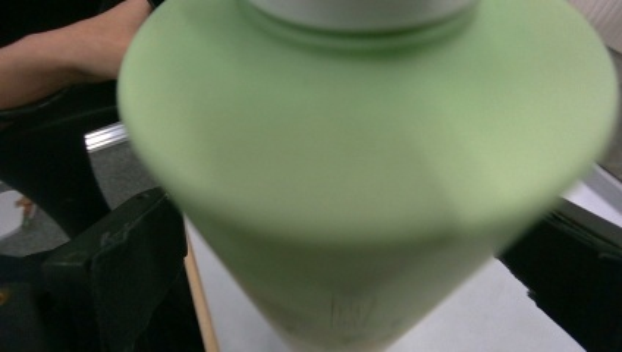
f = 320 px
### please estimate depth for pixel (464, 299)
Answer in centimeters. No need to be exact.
20 cm.

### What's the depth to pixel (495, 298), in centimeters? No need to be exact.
20 cm.

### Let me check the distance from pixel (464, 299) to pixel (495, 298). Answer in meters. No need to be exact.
0.02 m.

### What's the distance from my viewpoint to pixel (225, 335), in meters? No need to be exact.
0.20 m.

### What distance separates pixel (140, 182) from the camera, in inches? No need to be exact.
46 in.

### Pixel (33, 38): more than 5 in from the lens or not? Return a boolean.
True

